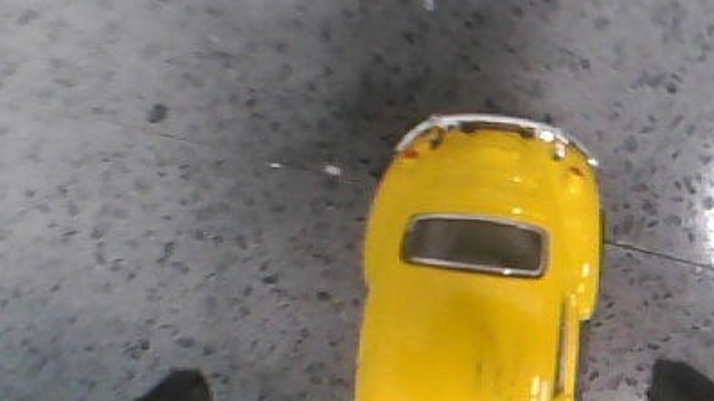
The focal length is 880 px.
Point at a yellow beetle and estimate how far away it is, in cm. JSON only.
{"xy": [484, 229], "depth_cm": 15.9}
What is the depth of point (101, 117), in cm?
20.0
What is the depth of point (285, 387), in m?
0.199
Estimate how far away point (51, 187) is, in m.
0.203
